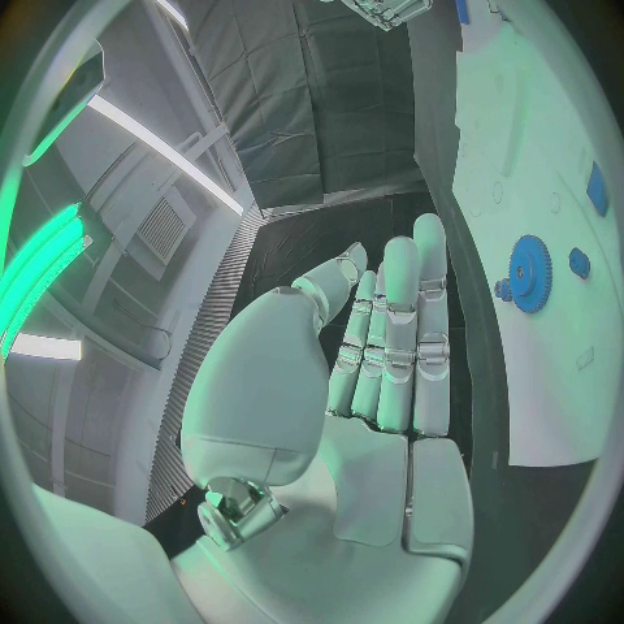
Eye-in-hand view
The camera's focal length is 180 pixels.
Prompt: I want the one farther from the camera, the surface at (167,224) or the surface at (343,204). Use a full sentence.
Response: Of the surface at (167,224) and the surface at (343,204), the one sitting further away is the surface at (167,224).

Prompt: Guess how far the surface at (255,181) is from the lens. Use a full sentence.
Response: The surface at (255,181) is at a depth of 1170 mm.

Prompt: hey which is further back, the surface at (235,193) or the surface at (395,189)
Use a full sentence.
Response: Between the surface at (235,193) and the surface at (395,189), the object deeper in the scene is the surface at (235,193).

